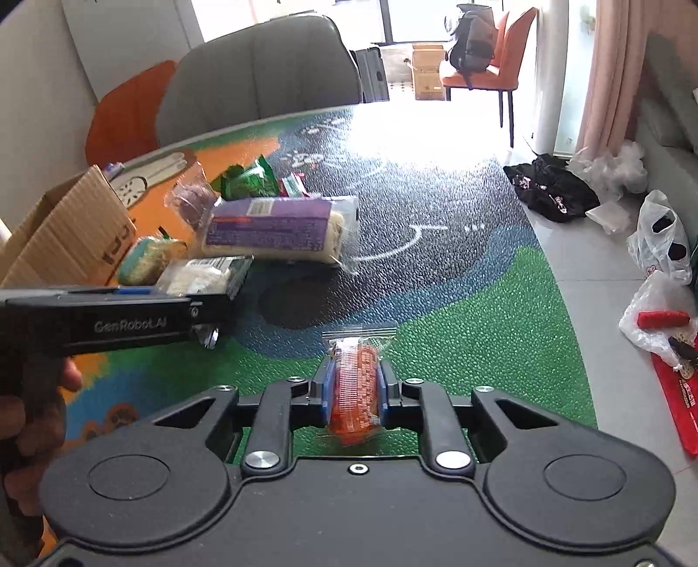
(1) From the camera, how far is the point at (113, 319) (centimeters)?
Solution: ~10 cm.
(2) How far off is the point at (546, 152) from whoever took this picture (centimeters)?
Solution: ~151 cm.
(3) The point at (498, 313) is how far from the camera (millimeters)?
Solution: ~189 mm.
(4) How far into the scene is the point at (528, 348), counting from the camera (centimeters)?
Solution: ~17 cm.
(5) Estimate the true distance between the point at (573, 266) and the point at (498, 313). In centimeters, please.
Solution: ~120 cm.
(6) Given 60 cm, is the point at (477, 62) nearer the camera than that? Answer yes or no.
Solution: No.
